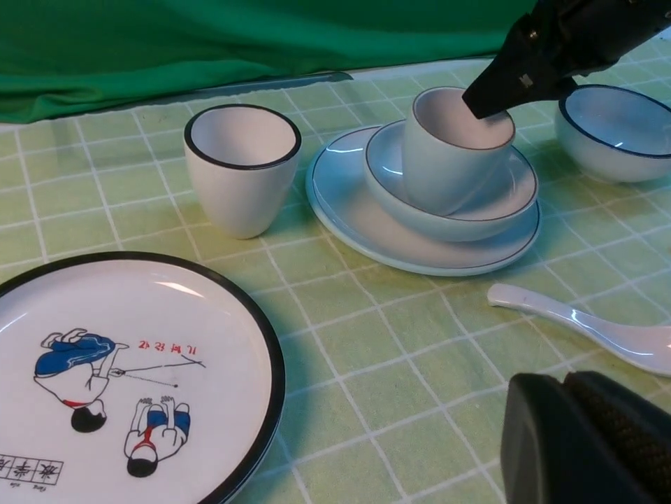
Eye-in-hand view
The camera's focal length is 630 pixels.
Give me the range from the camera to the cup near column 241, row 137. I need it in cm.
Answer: 43.9 centimetres
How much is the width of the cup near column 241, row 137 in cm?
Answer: 6.8 centimetres
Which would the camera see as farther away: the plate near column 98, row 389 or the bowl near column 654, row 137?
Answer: the bowl
